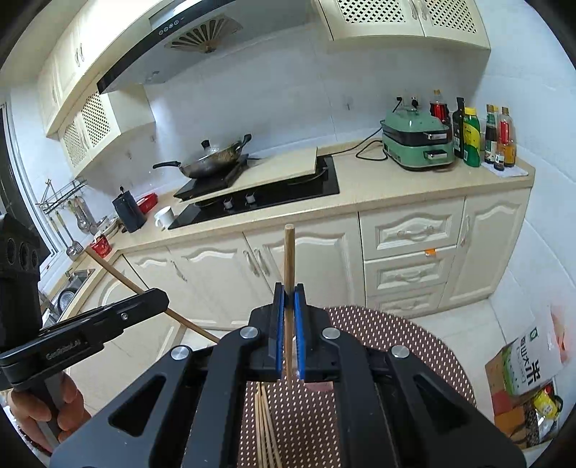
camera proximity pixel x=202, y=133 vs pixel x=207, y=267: pixel x=207, y=267
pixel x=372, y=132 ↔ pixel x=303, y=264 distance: 76.1 centimeters
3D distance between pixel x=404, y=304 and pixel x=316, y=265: 50.9 centimeters
